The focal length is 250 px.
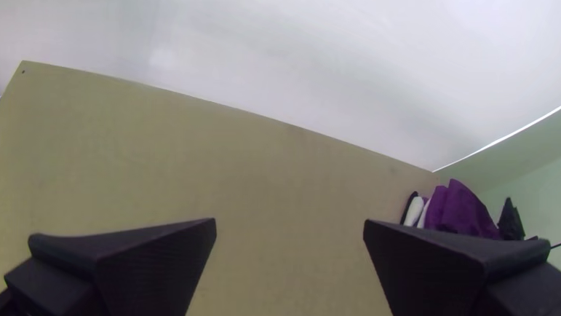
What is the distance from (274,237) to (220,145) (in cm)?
17.5

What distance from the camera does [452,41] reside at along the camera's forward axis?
16.13 inches

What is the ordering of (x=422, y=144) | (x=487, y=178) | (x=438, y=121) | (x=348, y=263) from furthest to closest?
(x=487, y=178) → (x=422, y=144) → (x=438, y=121) → (x=348, y=263)

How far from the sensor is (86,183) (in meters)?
0.28

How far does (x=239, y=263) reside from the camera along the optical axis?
348 mm

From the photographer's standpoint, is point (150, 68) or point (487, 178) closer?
point (150, 68)

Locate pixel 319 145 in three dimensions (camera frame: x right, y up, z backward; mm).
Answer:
(83, 25, -526)

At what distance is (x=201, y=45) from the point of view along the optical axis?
17.63 inches

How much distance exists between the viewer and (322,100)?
0.62 metres

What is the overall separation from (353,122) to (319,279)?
46.1cm

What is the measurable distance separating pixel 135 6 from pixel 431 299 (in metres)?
0.53

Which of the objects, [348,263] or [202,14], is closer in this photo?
[202,14]

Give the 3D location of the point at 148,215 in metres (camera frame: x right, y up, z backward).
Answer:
(-0.185, -0.080, -0.310)

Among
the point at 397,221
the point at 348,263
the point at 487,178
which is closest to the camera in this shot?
the point at 348,263

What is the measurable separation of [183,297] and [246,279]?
11.80 inches

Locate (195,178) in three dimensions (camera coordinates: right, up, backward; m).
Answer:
(-0.130, -0.031, -0.367)

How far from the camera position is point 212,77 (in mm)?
528

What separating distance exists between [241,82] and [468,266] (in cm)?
55.8

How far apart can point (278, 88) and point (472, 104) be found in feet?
1.96

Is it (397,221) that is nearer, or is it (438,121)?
(397,221)

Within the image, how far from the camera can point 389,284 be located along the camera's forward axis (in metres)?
0.08

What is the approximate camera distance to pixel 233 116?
0.45 m

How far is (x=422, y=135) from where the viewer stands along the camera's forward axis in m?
0.77
